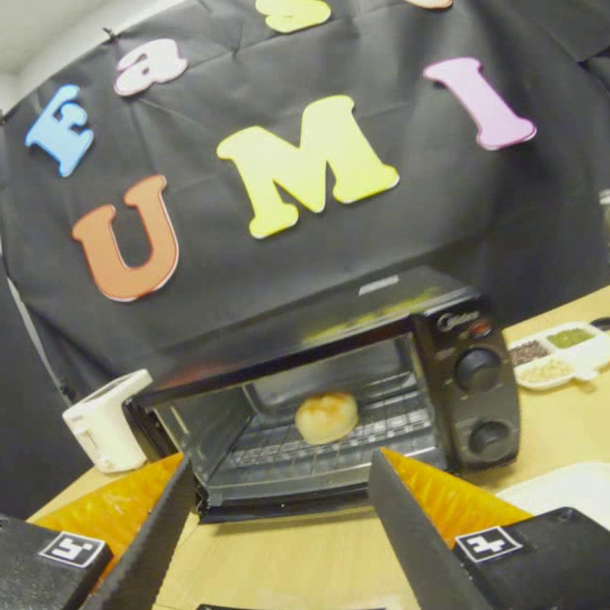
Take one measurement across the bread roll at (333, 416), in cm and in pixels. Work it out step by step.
Real span ≈ 7.2 cm
Edge pixels: (295, 424), (358, 412)
Span in pixels = √((358 − 295)² + (424 − 412)²) = 64 px
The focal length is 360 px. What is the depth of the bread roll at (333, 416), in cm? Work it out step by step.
Depth = focal length × real span ÷ span in pixels = 360 × 7.2 ÷ 64 = 40.5 cm
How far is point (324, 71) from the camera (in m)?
0.652
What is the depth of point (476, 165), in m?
0.598
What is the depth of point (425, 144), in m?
0.625
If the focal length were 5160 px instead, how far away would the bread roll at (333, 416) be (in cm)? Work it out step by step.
Depth = focal length × real span ÷ span in pixels = 5160 × 7.2 ÷ 64 = 580.5 cm
